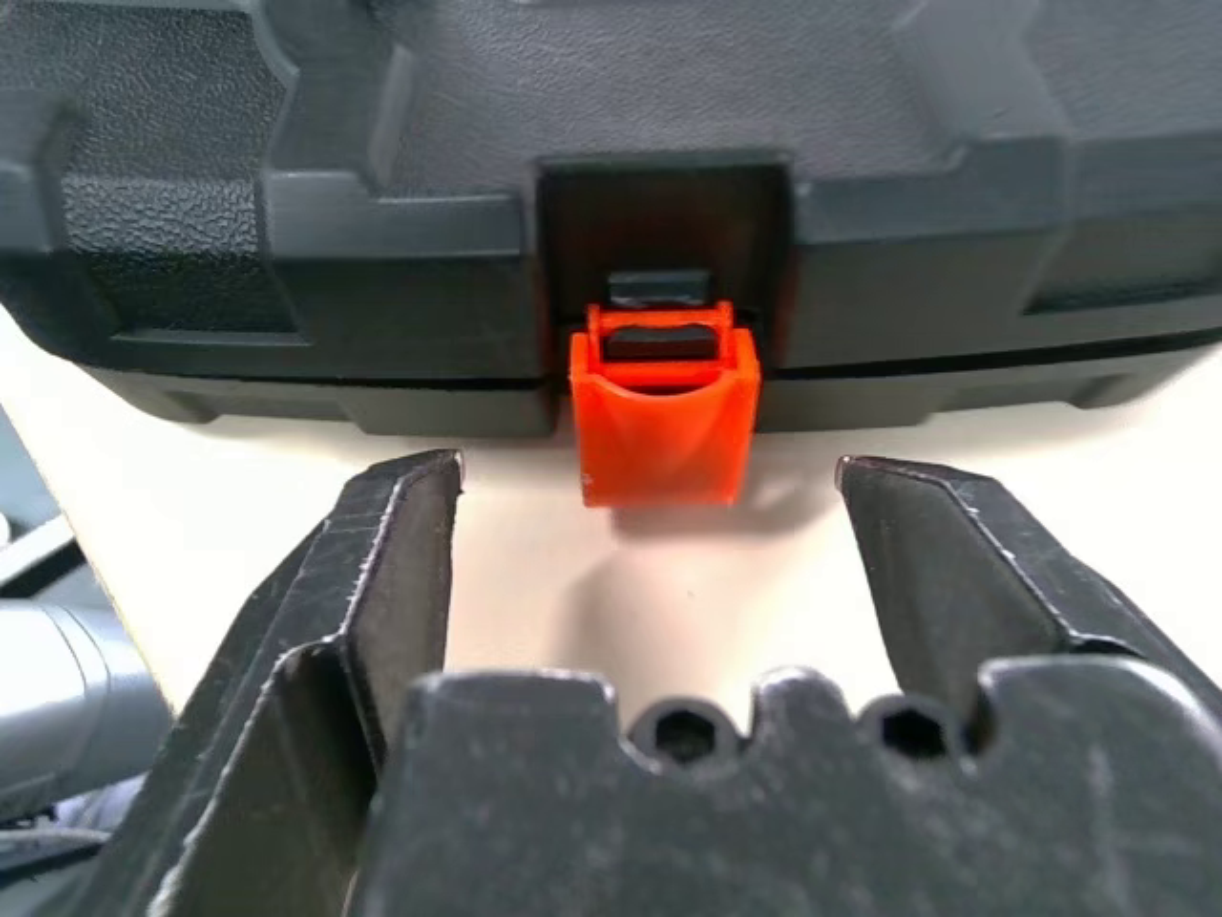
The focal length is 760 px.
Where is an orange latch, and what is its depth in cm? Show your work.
Pixel: (657, 419)
Opposite edges: (572, 407), (759, 402)
Apparent span = √((759 - 572)² + (407 - 402)²) = 187 px
Actual span ≈ 2.7 cm
Depth = focal length · actual span / apparent span = 760 · 2.7 / 187 = 11.0 cm
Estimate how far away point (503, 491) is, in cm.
14.7
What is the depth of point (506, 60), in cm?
11.4
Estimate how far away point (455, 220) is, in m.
0.101
